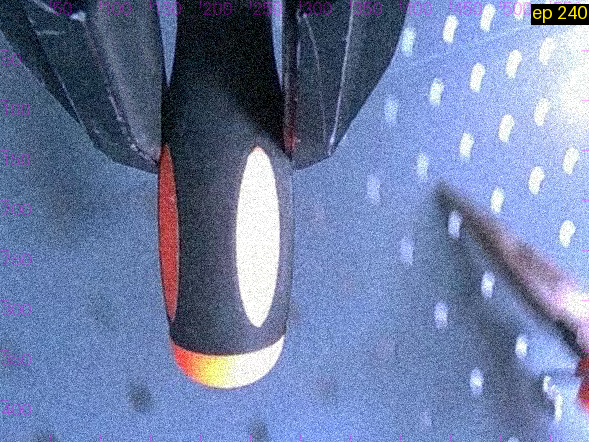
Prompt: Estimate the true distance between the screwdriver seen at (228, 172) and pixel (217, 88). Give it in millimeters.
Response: 14 millimeters

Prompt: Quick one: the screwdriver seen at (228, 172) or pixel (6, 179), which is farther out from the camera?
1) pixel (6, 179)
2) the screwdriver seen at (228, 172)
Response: 1) pixel (6, 179)

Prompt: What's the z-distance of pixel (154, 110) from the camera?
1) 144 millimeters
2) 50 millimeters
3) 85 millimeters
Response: 3) 85 millimeters

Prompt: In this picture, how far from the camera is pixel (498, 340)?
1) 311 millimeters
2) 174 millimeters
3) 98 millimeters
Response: 2) 174 millimeters

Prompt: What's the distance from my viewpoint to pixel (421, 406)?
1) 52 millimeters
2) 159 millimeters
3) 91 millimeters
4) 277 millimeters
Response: 2) 159 millimeters

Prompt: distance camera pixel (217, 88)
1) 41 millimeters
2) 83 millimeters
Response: 2) 83 millimeters

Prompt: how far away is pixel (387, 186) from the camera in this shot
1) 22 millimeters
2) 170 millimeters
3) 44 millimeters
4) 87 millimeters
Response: 2) 170 millimeters

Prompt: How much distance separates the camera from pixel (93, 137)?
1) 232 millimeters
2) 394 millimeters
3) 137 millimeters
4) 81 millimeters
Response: 4) 81 millimeters

